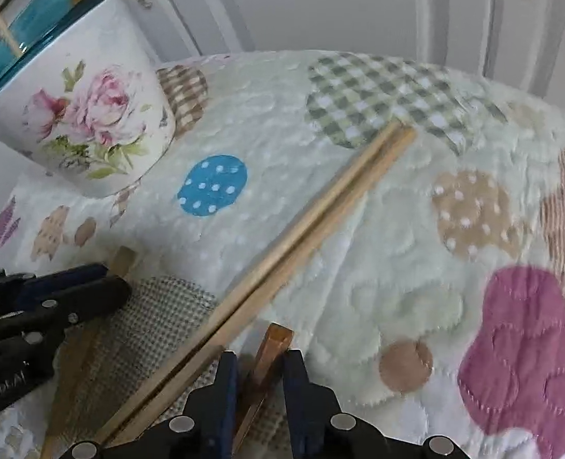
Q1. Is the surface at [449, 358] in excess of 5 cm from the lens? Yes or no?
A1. Yes

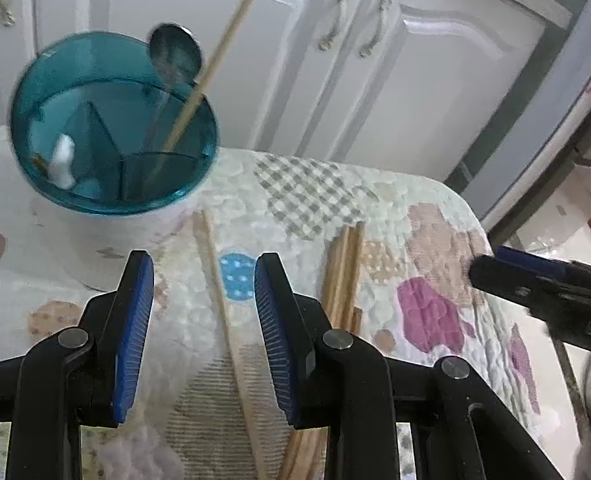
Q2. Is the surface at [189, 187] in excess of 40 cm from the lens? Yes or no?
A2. No

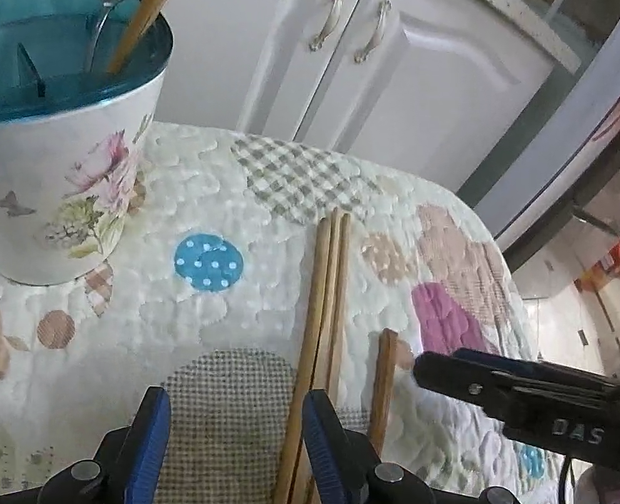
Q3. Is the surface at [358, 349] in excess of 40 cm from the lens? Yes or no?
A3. No

